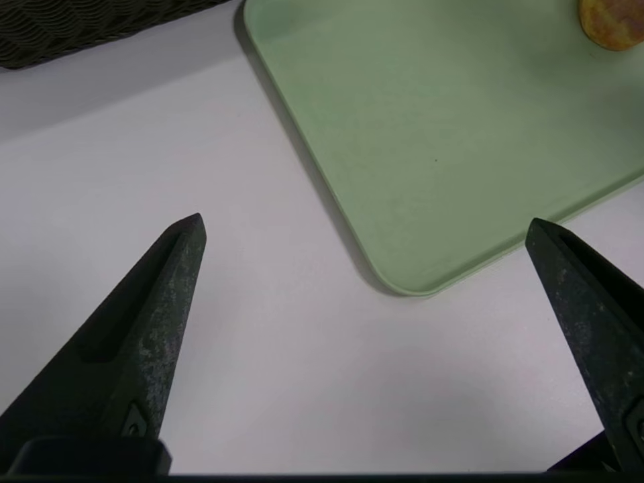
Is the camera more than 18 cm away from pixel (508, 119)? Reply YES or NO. YES
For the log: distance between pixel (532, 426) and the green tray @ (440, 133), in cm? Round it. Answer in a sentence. A straight line from pixel (532, 426) to the green tray @ (440, 133) would be 22 cm long.
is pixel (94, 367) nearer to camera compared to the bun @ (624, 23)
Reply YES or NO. YES
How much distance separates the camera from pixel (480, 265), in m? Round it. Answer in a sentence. From the viewpoint of this photo, pixel (480, 265) is 0.31 m away.
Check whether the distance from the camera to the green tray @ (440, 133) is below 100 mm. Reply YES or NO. NO
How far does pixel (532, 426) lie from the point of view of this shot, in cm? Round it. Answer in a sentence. The distance from the camera to pixel (532, 426) is 29 cm.
